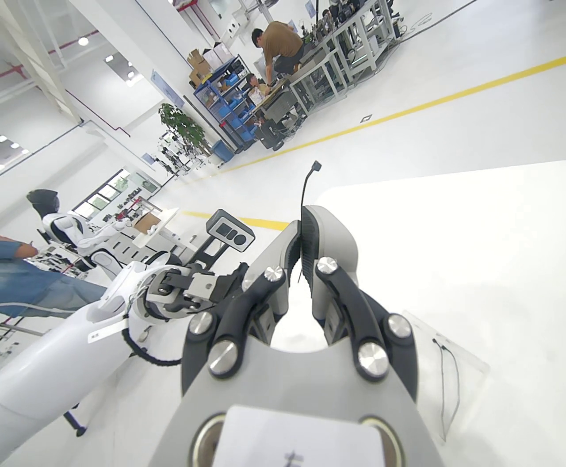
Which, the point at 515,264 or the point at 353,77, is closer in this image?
the point at 515,264

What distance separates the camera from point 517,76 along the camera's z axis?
4.729ft

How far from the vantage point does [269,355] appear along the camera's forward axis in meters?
0.060

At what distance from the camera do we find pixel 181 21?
394.3 centimetres

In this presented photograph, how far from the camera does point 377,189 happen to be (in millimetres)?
514

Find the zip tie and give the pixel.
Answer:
(316,167)

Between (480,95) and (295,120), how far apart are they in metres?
2.854

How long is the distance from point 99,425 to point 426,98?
13.383 feet

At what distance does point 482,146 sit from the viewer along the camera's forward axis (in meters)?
1.241

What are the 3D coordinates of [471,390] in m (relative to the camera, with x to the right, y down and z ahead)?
(0.191, 0.192, 0.219)

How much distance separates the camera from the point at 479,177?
1.230ft

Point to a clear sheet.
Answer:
[468,367]

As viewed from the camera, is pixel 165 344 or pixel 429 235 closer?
pixel 429 235

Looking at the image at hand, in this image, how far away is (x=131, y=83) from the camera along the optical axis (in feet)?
17.868

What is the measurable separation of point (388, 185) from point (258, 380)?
1.703 ft

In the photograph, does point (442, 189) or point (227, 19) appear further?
point (227, 19)

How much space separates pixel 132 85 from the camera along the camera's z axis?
17.925 ft

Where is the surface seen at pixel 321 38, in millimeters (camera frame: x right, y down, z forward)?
(364, -3024, 3316)

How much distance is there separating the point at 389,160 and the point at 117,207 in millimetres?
6928
